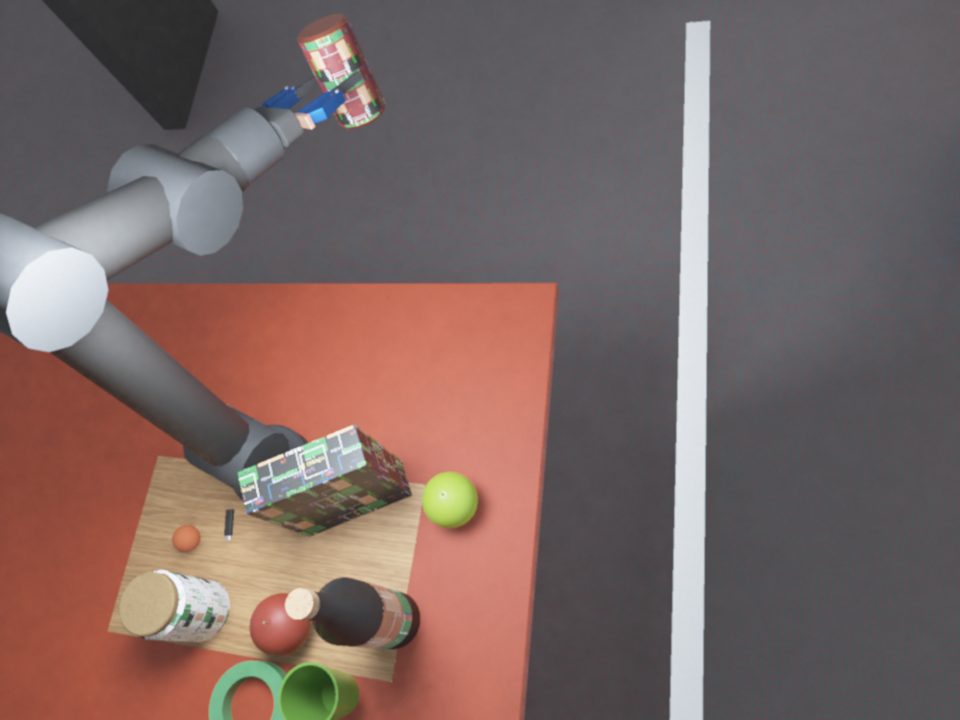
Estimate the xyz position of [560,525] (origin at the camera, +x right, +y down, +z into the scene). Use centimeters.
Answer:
(20.0, 41.1, 194.0)

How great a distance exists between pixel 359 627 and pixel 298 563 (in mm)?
282

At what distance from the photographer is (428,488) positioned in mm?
1063

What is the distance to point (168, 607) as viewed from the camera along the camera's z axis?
1.00m

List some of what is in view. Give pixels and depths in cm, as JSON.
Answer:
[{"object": "cup", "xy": [317, 693], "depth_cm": 104.3}, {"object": "can", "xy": [338, 64], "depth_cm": 93.9}]

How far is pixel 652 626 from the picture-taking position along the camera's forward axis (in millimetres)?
1810

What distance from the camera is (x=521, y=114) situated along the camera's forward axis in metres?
2.42

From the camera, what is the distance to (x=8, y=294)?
25.14 inches

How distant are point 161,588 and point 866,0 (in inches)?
94.90

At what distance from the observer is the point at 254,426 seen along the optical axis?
3.465ft

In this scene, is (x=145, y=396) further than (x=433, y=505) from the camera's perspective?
No

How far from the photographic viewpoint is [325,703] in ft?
3.44

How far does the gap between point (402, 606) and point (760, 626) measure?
109.2 centimetres

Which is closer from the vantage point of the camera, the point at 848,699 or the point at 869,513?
the point at 848,699

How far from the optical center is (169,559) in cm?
117.8

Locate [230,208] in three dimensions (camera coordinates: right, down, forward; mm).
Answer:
(-278, -169, 872)

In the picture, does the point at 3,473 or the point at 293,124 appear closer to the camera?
the point at 293,124

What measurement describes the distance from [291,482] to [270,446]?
104 millimetres
